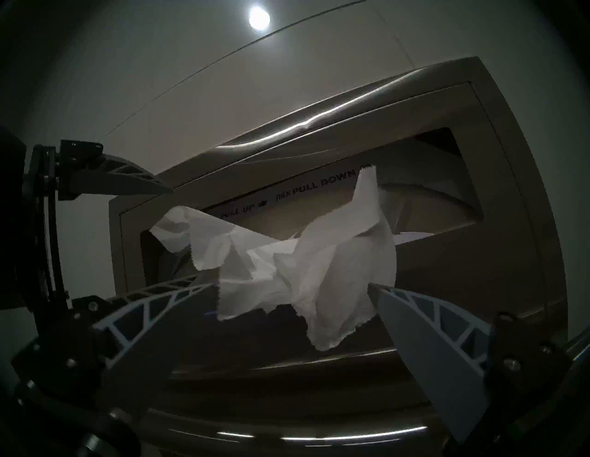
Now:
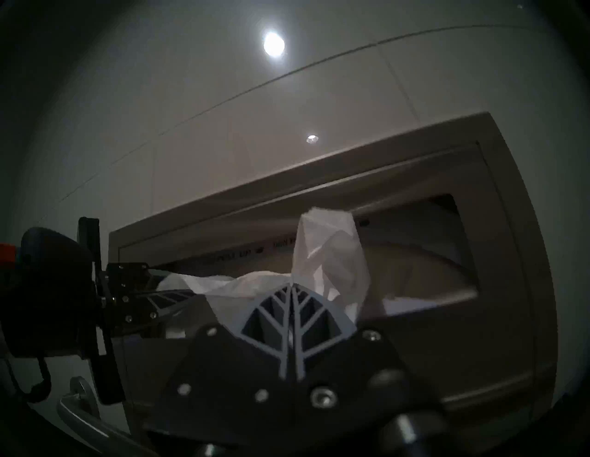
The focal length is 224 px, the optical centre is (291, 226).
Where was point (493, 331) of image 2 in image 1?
[499, 254]
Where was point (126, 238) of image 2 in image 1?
[126, 204]
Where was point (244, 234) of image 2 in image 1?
[248, 183]
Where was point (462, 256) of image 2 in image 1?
[461, 191]
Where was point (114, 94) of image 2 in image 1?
[103, 72]
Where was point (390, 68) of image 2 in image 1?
[380, 20]
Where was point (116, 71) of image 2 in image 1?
[103, 51]
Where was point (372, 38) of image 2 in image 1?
out of view
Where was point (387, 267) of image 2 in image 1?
[390, 207]
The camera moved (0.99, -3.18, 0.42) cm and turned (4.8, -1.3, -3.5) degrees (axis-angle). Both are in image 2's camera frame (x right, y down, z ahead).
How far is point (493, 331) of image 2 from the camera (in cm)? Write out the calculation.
Same point in image 1: (499, 254)
Lens distortion: too large to triangulate
Depth ≈ 12.5 cm
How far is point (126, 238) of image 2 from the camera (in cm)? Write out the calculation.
Same point in image 1: (126, 204)
Lens distortion: too large to triangulate
Depth ≈ 25.8 cm
